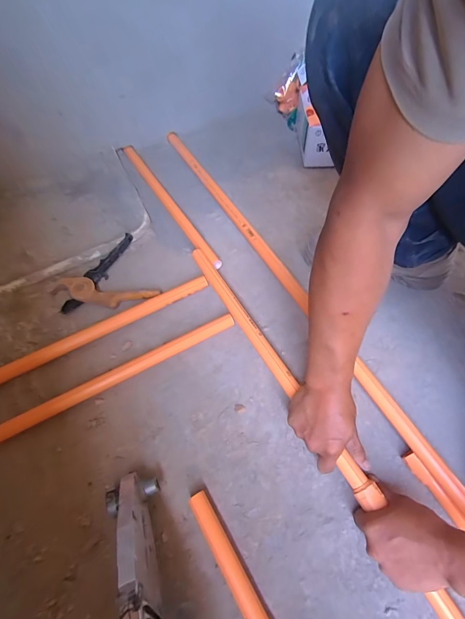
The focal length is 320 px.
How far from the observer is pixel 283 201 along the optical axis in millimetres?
788

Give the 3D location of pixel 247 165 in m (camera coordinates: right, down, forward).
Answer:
(0.045, -0.381, 0.874)

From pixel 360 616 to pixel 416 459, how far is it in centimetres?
21.1

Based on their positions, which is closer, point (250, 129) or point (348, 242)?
point (348, 242)

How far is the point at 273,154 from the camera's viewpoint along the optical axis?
2.936ft

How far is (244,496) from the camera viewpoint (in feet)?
1.477

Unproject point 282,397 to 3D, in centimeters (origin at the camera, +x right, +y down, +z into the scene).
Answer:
(8.7, 15.1, 52.3)

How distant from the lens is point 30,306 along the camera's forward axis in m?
0.643

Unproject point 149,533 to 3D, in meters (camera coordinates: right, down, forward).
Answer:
(-0.105, 0.289, 0.394)

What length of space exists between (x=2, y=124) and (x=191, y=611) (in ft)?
3.123

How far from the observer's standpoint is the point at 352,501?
0.435 meters

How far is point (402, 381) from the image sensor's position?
530 millimetres

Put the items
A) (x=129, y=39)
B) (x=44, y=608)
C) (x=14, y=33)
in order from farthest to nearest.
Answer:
1. (x=129, y=39)
2. (x=14, y=33)
3. (x=44, y=608)

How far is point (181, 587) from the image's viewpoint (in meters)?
0.392

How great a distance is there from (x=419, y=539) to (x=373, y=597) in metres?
0.121

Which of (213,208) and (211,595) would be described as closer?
(211,595)

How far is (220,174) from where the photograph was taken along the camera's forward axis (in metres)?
0.859

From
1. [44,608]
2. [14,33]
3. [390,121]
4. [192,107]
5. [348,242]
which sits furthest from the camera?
[192,107]

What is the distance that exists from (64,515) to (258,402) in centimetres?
32.2

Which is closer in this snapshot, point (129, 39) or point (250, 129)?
point (129, 39)

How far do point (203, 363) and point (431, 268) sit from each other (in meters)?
0.458

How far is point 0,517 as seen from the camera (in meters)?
0.441

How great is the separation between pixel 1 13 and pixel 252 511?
96.6cm
